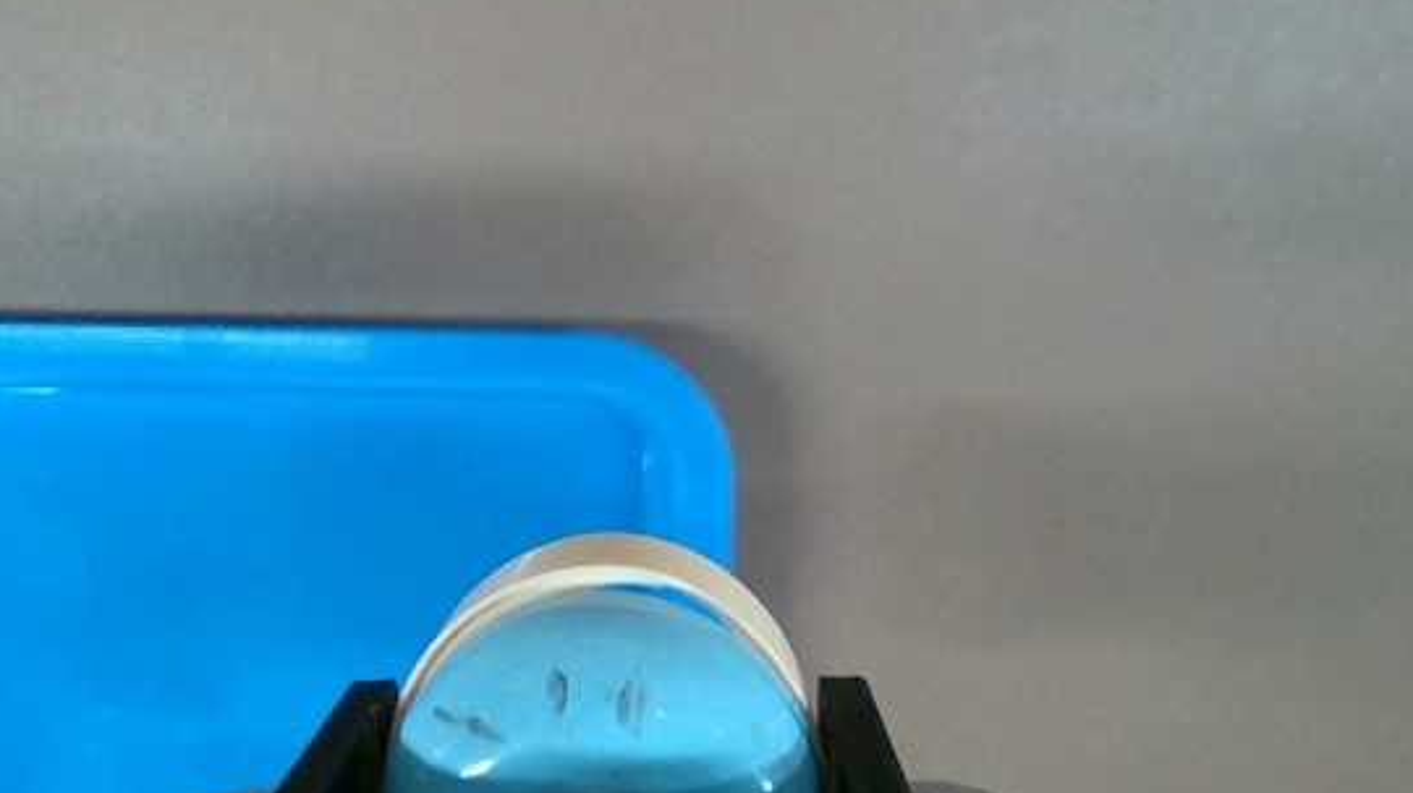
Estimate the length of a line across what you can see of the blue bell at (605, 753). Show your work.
True span ≈ 5.4 cm
Edge pixels: (388, 753), (820, 753)
Span in the image = 820 − 388 = 432 px
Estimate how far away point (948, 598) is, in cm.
27.8
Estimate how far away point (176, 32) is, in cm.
27.0
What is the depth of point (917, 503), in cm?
27.4
